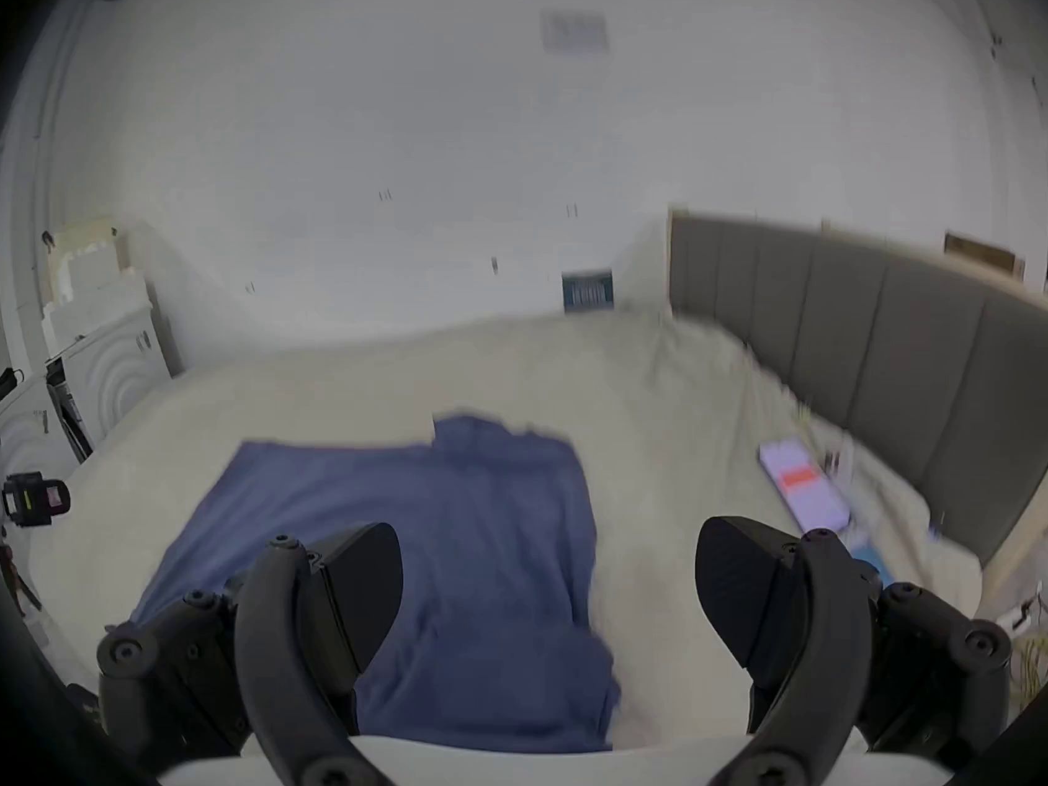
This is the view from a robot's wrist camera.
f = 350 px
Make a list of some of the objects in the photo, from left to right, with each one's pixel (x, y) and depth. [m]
dark blue shirt: [490, 644], 0.255 m
dark blue sign: [591, 290], 1.213 m

